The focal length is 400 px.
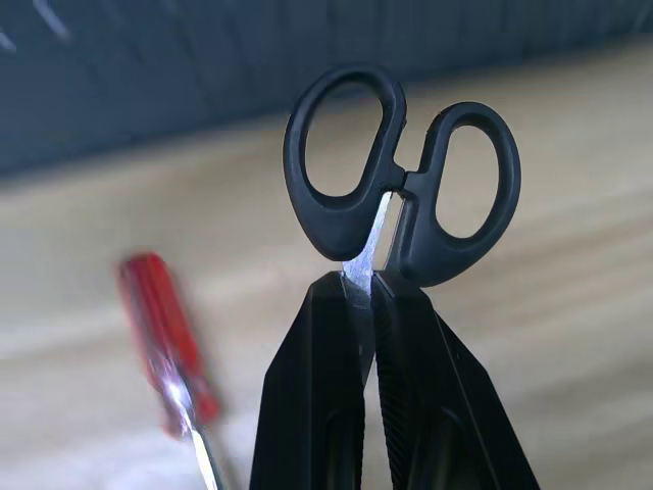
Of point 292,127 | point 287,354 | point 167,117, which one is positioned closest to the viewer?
point 287,354

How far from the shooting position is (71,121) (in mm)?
213

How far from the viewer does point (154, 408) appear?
17.4cm

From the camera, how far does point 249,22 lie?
0.601 feet

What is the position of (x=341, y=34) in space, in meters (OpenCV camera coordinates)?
(0.007, -0.104, 0.196)

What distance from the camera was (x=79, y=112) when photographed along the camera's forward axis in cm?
20.9

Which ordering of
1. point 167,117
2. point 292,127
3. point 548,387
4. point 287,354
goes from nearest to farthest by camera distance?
point 287,354 → point 292,127 → point 548,387 → point 167,117

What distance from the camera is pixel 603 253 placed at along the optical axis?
0.191 meters

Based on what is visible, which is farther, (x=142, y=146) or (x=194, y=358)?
(x=142, y=146)

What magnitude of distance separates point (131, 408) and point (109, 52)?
0.532ft

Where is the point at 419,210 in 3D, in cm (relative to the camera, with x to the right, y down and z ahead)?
(2.2, -0.8, 9.6)

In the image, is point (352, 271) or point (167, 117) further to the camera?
point (167, 117)

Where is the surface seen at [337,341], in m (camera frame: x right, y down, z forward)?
(0.002, 0.017, 0.070)

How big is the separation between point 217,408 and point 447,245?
12.8 centimetres

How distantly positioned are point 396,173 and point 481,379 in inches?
1.95

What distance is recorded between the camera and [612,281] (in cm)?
18.6

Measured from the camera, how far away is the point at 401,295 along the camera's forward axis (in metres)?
0.083

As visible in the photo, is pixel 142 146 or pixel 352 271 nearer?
pixel 352 271

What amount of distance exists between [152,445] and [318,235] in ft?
0.443

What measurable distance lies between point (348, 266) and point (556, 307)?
133 mm

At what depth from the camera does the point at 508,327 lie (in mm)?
179

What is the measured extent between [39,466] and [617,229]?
285mm

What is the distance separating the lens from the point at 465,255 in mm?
99
